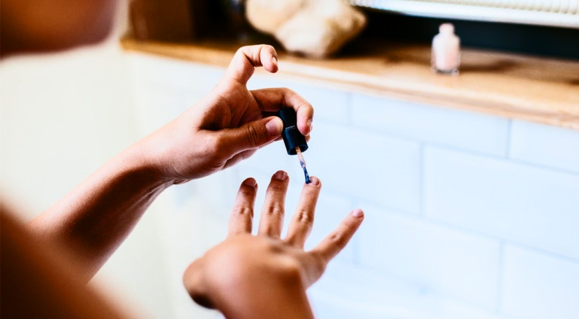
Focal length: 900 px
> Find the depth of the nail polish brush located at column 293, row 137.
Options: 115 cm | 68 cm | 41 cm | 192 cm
68 cm
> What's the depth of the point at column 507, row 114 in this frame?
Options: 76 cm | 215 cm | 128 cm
76 cm
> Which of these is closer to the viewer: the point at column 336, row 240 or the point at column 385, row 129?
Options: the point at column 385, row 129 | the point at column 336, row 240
the point at column 336, row 240
